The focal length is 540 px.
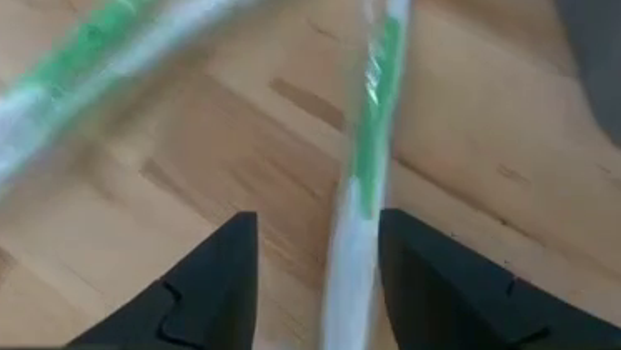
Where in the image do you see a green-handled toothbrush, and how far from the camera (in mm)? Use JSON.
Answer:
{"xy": [373, 137], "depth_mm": 158}

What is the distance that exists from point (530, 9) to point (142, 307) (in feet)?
0.48

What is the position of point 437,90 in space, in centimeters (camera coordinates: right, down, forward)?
(3.7, -2.5, 16.2)

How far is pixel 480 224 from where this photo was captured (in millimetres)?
156

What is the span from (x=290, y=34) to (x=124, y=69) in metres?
0.05

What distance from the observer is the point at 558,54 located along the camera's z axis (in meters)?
0.16

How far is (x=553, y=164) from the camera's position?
0.512ft

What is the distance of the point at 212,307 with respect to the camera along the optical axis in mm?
66

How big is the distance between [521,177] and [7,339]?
0.530 ft

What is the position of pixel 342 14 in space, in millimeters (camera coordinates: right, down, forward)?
(10, -51, 167)

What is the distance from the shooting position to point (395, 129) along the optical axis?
0.16 metres

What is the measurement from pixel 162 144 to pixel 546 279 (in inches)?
4.63

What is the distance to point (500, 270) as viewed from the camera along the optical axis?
7.9 cm

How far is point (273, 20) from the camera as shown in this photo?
169 mm

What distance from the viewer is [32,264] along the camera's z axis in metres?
0.17
